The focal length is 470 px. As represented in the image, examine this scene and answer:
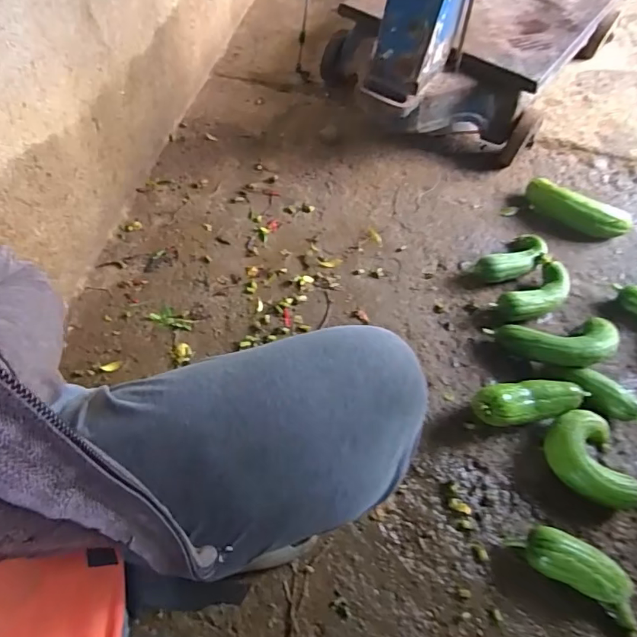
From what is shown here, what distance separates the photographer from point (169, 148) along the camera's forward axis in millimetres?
1072

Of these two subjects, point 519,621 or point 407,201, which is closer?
point 519,621

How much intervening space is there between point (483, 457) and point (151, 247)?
2.325 ft

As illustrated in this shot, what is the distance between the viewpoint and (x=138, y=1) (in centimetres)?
85.1

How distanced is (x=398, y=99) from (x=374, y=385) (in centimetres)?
80.5

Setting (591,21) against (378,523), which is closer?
(378,523)

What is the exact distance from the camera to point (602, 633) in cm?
69.8

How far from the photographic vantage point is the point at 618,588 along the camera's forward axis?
0.69m

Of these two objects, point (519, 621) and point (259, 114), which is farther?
point (259, 114)

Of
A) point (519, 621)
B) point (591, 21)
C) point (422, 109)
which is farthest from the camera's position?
point (591, 21)

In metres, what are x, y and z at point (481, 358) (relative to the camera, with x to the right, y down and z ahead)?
(0.282, 0.071, 0.891)

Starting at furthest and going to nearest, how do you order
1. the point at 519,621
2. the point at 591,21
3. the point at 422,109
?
the point at 591,21 → the point at 422,109 → the point at 519,621

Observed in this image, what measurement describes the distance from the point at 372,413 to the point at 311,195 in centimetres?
77.0

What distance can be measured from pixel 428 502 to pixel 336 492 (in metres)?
0.44

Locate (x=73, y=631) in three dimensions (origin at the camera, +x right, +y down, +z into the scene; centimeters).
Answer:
(-14.0, 17.8, 25.2)

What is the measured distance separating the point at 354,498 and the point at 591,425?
0.58m

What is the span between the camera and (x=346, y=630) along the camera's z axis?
633 millimetres

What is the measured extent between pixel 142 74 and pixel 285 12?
0.73m

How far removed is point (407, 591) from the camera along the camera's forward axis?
676mm

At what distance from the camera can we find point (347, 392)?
0.34 metres

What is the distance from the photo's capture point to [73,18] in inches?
26.57

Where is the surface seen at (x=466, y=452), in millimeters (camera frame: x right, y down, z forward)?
(230, 215, 796)

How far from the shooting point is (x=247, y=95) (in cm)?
121.4
